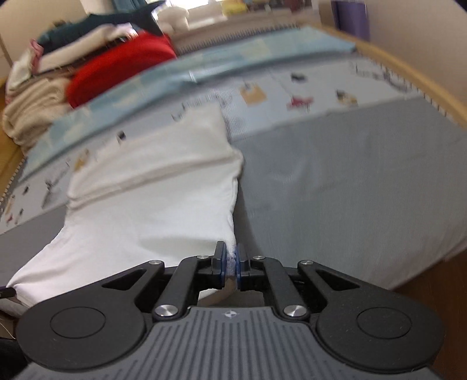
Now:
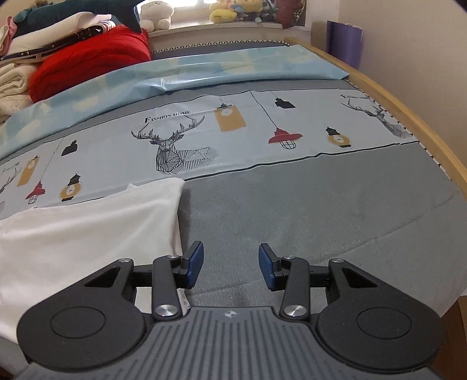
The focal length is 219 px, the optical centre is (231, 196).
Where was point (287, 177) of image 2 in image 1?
[303, 131]
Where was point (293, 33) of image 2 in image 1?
[302, 16]
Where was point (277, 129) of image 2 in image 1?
[294, 98]
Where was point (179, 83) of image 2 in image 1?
[207, 74]
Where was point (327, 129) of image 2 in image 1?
[337, 93]
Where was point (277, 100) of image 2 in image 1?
[293, 75]
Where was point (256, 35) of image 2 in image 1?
[268, 23]
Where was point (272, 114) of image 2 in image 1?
[288, 87]
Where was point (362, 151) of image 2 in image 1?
[369, 107]
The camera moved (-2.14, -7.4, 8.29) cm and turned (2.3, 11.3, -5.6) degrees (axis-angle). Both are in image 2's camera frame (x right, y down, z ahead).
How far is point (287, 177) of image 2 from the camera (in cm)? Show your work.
In image 1: (303, 131)
Lens distortion: too large to triangulate
Depth: about 36.5 cm
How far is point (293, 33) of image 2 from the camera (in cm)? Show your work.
In image 1: (302, 16)
Lens distortion: too large to triangulate
Depth: about 107.3 cm
